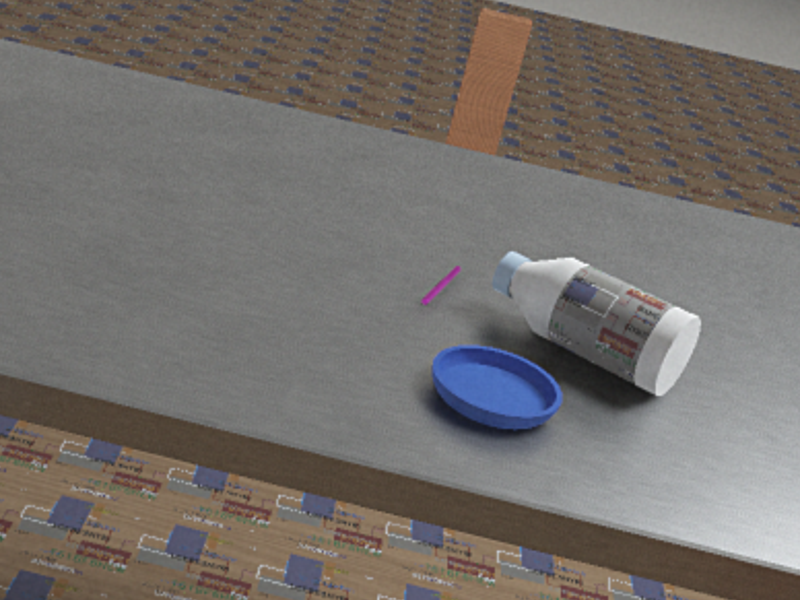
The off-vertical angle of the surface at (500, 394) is 90°.
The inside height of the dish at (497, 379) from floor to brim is 1.0cm.
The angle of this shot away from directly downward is 64°.
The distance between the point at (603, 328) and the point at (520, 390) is 7.4cm.
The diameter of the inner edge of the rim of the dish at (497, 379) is 7.4cm.
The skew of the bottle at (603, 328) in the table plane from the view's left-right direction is 36°.
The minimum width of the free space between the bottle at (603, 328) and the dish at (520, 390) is 4.4cm.
